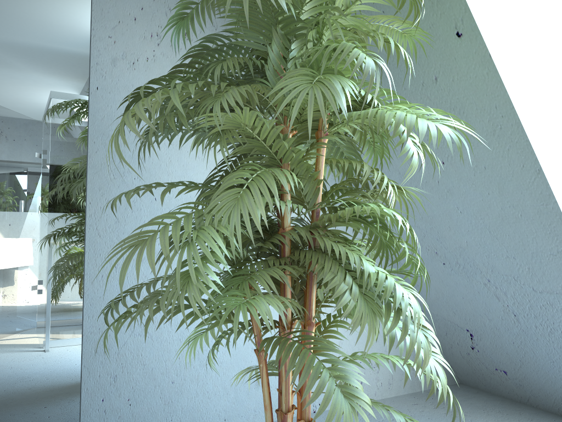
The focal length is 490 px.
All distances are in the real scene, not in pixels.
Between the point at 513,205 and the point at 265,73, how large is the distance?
46.5 inches

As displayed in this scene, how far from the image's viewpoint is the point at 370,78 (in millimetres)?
848

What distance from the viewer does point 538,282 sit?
208cm

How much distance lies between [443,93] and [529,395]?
1774 mm

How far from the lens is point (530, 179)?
1800mm

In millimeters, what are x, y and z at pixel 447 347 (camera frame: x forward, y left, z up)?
(2936, -1001, -823)

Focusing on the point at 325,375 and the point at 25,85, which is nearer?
the point at 325,375

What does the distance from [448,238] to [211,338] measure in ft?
4.01

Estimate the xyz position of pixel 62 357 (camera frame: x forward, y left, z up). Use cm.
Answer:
(198, 89, -60)

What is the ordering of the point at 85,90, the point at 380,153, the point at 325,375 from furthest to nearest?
the point at 85,90
the point at 380,153
the point at 325,375

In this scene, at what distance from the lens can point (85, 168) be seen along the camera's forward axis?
2.05 metres

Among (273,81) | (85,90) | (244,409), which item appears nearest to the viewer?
(273,81)

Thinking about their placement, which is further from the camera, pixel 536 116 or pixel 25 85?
pixel 25 85

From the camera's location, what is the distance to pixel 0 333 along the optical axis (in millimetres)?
1877

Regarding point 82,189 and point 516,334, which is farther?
point 516,334

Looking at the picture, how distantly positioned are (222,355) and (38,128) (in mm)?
1278

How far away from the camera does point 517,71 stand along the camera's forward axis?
1690 mm

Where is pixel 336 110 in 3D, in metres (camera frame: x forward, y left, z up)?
(0.87, -0.10, 0.18)

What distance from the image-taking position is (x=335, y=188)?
4.44 feet

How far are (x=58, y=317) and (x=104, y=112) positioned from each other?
871 millimetres

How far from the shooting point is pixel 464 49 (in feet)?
5.52

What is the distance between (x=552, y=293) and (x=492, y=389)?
1.05 meters

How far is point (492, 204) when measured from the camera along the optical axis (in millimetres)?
2008
